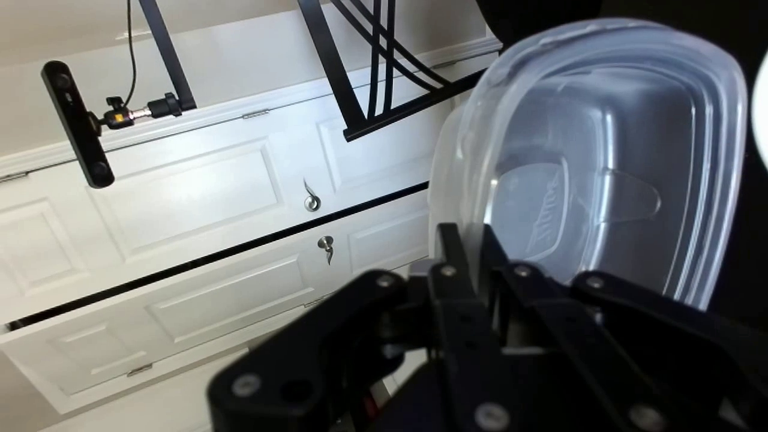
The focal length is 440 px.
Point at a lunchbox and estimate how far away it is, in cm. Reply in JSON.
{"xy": [606, 150], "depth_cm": 20.4}
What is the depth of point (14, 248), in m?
1.291
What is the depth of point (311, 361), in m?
0.091
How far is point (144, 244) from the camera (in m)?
1.428
